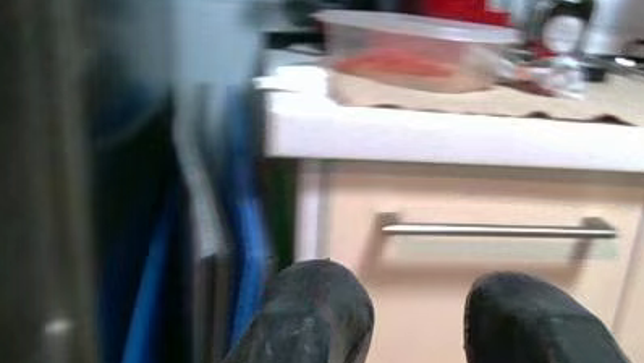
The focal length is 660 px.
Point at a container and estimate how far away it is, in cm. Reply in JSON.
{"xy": [473, 60], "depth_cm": 60.0}
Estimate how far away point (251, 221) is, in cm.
45.0
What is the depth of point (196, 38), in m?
0.872
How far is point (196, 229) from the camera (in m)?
0.432
